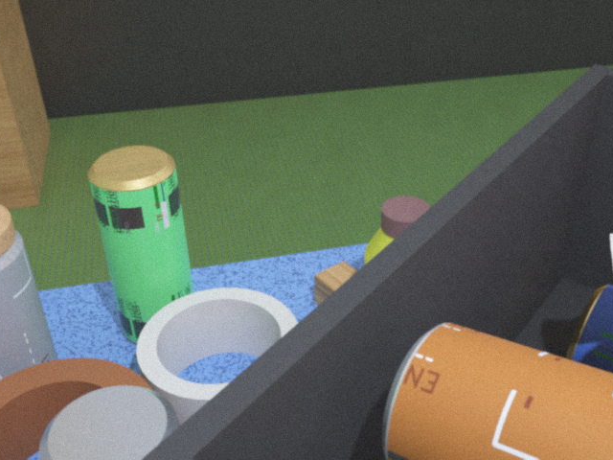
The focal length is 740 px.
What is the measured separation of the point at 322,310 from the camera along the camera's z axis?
0.290 meters

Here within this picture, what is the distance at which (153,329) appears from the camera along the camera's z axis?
0.466 metres

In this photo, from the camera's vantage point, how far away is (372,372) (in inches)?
12.87

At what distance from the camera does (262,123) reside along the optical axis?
108.82 inches

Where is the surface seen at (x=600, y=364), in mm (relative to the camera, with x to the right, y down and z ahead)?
(175, 80, 436)

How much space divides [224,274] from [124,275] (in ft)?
0.382

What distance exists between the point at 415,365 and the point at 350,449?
0.267 feet

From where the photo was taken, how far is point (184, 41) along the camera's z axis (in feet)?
9.051

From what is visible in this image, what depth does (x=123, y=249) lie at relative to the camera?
0.472 meters

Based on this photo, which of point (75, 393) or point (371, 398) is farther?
point (75, 393)

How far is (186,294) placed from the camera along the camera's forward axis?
1.677ft

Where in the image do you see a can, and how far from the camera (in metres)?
[141,232], 0.464 metres

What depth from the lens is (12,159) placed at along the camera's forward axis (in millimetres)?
2219

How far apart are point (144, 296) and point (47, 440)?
0.208 m

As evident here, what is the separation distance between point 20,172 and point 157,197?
1950 millimetres

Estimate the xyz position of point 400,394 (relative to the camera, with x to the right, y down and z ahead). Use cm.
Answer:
(3.5, 6.1, 27.3)

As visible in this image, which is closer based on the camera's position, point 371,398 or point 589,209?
point 371,398
